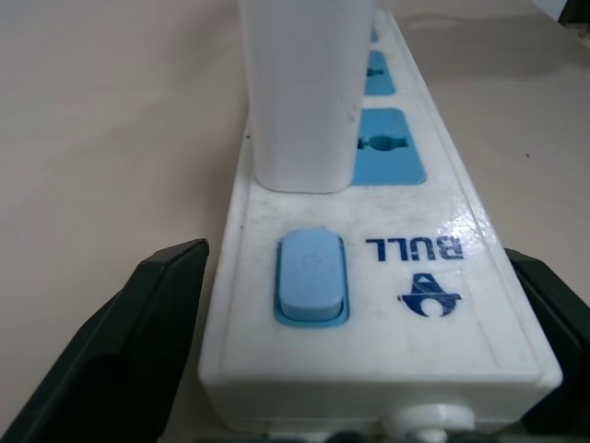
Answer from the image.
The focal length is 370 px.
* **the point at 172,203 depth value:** 5 inches
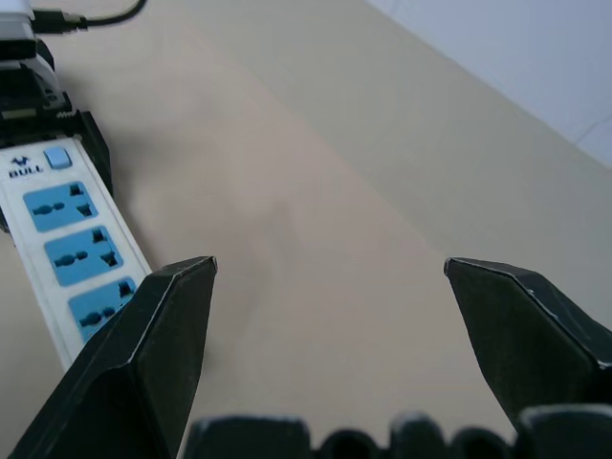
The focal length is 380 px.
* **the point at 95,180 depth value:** 10 inches
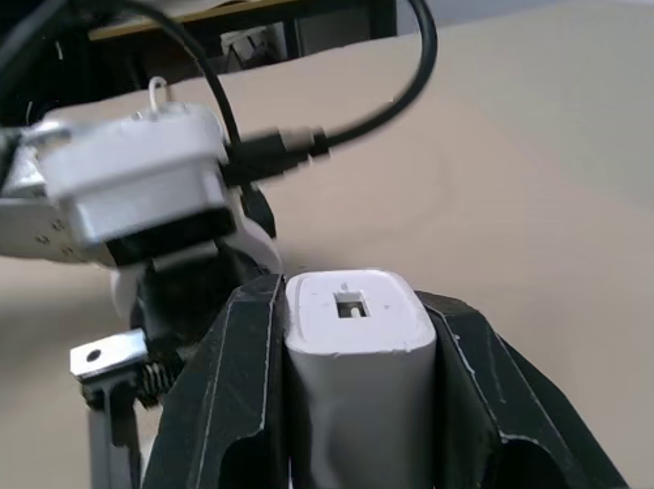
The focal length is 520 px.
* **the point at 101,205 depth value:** 5 inches
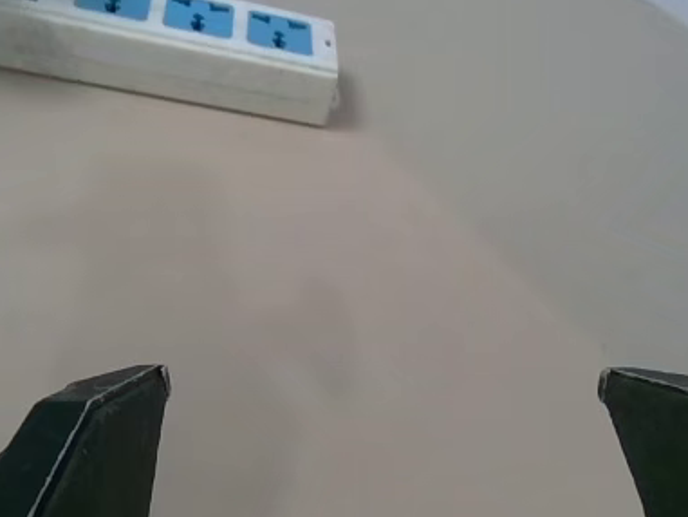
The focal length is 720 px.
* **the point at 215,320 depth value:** 11 inches
